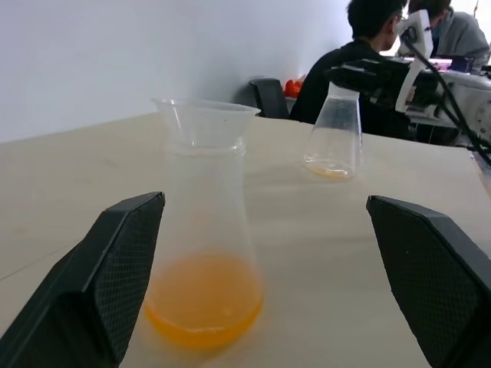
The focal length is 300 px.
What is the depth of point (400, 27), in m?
0.302
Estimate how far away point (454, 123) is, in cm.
33.8
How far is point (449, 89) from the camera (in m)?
0.330
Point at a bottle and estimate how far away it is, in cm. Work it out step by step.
Location: (333, 153)
Edges: (315, 124), (360, 141)
Size in pixels = √((360 − 315)² + (141 − 124)²) = 48 px
Actual size ≈ 7.8 cm
Distance = focal length × actual size ÷ size in pixels = 300 × 7.8 ÷ 48 = 48.8 cm
